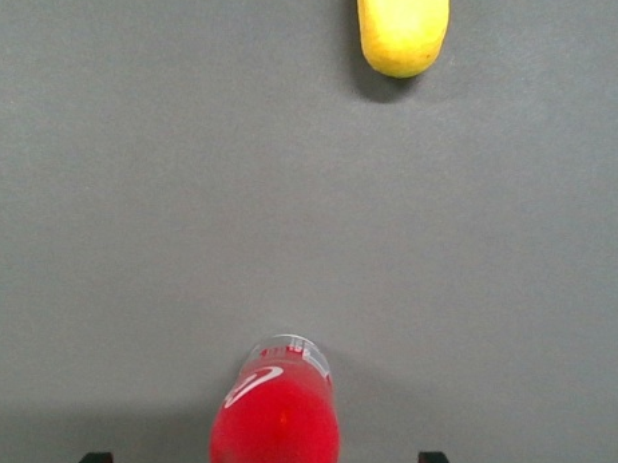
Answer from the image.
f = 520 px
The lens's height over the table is 31 cm.
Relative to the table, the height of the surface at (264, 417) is 13 cm.
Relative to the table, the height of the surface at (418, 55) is 4 cm.
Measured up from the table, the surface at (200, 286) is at 0 cm.
